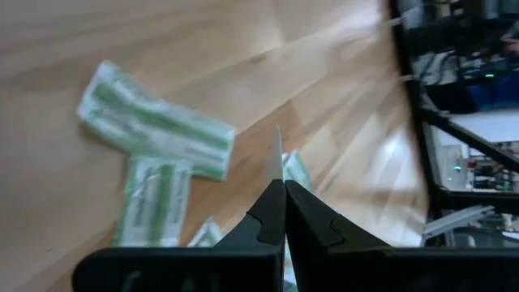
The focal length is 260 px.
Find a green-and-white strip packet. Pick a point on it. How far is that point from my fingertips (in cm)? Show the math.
Where the fingertips would meet: at (285, 193), depth ≈ 11.0 cm
Green-and-white strip packet: at (150, 126), depth ≈ 13.2 cm
Ahead = object depth − fingertip depth = 13.2 − 11.0 = 2.2 cm
Right of the fingertips ≈ -6.6 cm
Down from the fingertips ≈ -3.0 cm
Straight-line distance = √(ahead² + right² + down²) = √(2.2² + (-6.6)² + (-3.0)²) = 7.6 cm
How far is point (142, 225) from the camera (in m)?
0.122
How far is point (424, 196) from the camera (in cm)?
58.6
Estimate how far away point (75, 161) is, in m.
0.108
